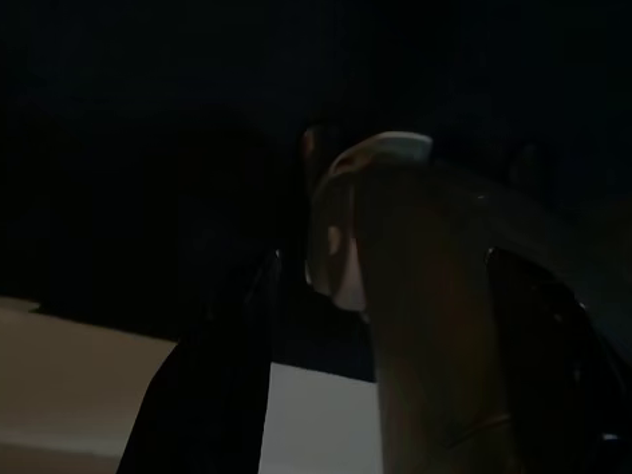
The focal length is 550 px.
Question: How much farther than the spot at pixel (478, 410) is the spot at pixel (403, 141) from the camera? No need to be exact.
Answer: Compared with the spot at pixel (478, 410), the spot at pixel (403, 141) is farther from the lens by 27cm.

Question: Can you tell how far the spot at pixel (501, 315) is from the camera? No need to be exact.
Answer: The z-distance from the camera to the spot at pixel (501, 315) is 10cm.

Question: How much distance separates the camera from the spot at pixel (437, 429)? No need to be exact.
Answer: The spot at pixel (437, 429) sits 11cm from the camera.

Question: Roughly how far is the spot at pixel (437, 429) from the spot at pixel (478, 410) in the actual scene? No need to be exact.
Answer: The distance of the spot at pixel (437, 429) from the spot at pixel (478, 410) is about 1cm.

